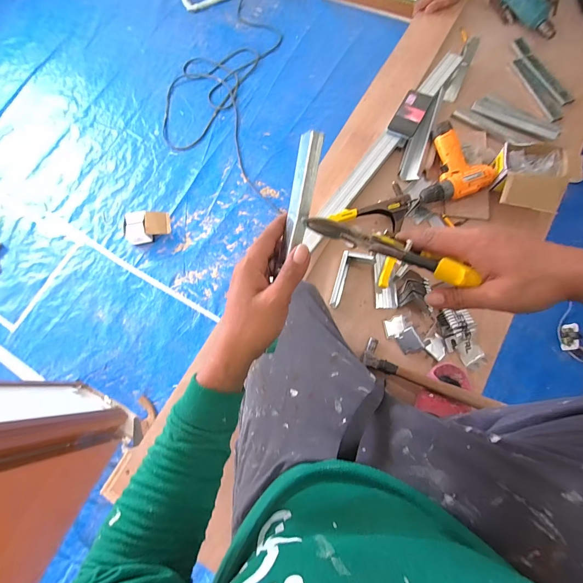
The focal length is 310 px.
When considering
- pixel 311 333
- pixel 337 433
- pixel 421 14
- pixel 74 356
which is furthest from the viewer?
pixel 74 356

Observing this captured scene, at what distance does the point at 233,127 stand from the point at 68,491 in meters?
1.975

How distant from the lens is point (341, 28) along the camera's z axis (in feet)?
6.640

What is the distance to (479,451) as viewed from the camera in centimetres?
33.4

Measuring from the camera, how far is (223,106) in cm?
188.6

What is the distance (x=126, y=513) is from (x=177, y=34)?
270.1 cm

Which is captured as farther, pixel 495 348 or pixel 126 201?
pixel 126 201

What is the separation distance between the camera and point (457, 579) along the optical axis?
8.98 inches

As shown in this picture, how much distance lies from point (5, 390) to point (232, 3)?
265.8cm

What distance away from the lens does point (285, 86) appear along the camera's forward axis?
6.186 ft

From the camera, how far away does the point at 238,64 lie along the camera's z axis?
1.957m

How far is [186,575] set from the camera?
1.006ft

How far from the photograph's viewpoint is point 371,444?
1.332 ft

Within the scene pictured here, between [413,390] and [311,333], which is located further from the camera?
[413,390]

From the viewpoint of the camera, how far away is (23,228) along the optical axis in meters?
1.726

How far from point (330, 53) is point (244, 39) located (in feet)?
1.913

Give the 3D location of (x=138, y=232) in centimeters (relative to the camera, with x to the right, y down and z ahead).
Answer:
(-78.8, -30.3, 159.8)

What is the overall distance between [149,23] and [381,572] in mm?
2898

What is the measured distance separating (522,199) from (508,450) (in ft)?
2.116

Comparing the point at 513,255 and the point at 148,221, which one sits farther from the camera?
the point at 148,221

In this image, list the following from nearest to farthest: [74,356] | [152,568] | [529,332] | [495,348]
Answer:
[152,568] → [495,348] → [529,332] → [74,356]

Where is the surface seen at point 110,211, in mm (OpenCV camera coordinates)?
(-1007, -443, 1727)

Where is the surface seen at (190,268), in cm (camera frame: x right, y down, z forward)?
(-52.0, -11.7, 159.8)
